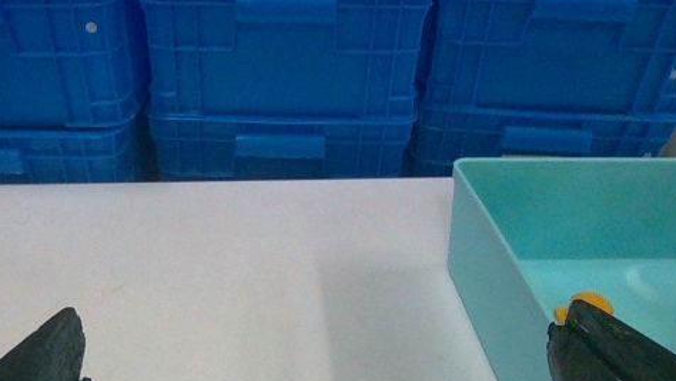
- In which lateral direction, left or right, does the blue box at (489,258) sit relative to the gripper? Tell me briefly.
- right
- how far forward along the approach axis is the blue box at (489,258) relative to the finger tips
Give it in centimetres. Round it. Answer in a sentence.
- It's 24 centimetres.
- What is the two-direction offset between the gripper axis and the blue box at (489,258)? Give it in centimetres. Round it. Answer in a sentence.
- It's 14 centimetres right and 17 centimetres down.
